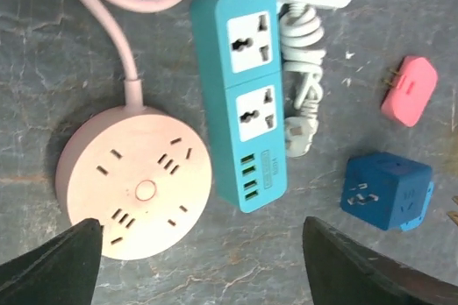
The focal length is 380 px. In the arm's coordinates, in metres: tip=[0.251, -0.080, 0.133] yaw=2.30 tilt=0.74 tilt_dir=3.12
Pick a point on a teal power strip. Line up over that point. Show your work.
Teal power strip: at (233, 17)
Going straight down, the gripper lands at: (115, 160)
Offset right in the picture ~ 0.081 m
Offset up in the picture ~ 0.080 m
Picture right, in the arm's axes = (cos(yaw), sin(yaw)) = (cos(2.30), sin(2.30)) = (-0.666, 0.746)
Picture up, in the arm's axes = (-sin(yaw), cos(yaw)) = (-0.746, -0.666)
Move = offset right * picture right + offset up * picture up = 0.081 * (-0.666, 0.746) + 0.080 * (-0.746, -0.666) = (-0.114, 0.007) m
Goal = tip + move = (0.251, -0.080) + (-0.114, 0.007) = (0.137, -0.073) m
Distance to move = sqrt((-0.114)**2 + 0.007**2) = 0.114 m
Lined up already (within 0.02 m)? 0.114 >= 0.02, so no
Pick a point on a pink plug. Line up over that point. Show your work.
Pink plug: at (414, 82)
Going straight down, the gripper lands at: (115, 160)
Offset right in the picture ~ 0.322 m
Offset up in the picture ~ 0.024 m
Picture right, in the arm's axes = (cos(yaw), sin(yaw)) = (cos(2.30), sin(2.30)) = (-0.666, 0.746)
Picture up, in the arm's axes = (-sin(yaw), cos(yaw)) = (-0.746, -0.666)
Move = offset right * picture right + offset up * picture up = 0.322 * (-0.666, 0.746) + 0.024 * (-0.746, -0.666) = (-0.232, 0.224) m
Goal = tip + move = (0.251, -0.080) + (-0.232, 0.224) = (0.019, 0.144) m
Distance to move = sqrt((-0.232)**2 + 0.224**2) = 0.322 m
Lined up already (within 0.02 m)? 0.322 >= 0.02, so no
